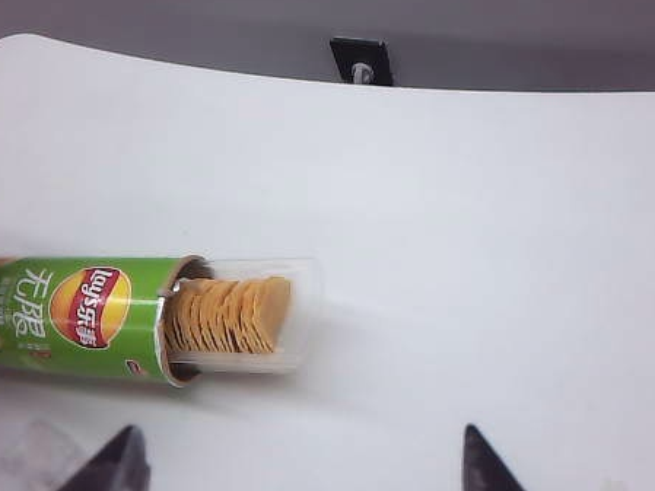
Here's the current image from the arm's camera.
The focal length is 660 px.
1. From the camera's perspective, does the tub at (50,318) sit right or left of the hand?
left
2. Camera directions only: what left/right, up/down and forward/back move takes the tub at (50,318) to the chips at (231,315)? Give it in millimetres.
right 92 mm; up 3 mm; back 7 mm
3. Which horizontal direction in the frame leads the container at (302,295) to the tub at (50,318)?
left
